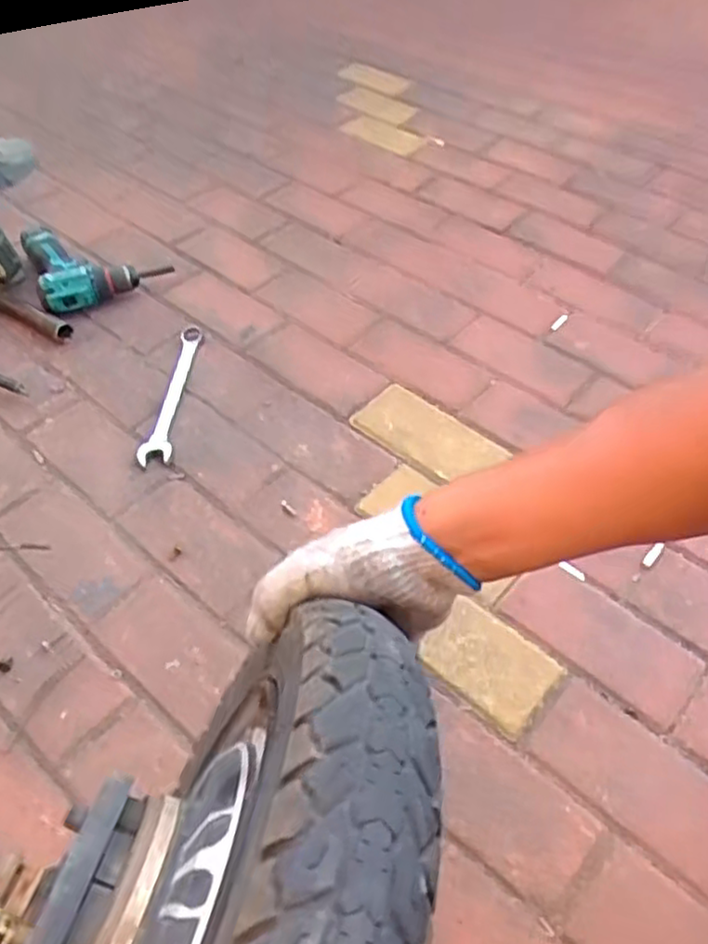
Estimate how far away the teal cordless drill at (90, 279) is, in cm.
115.3
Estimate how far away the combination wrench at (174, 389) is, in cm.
96.1
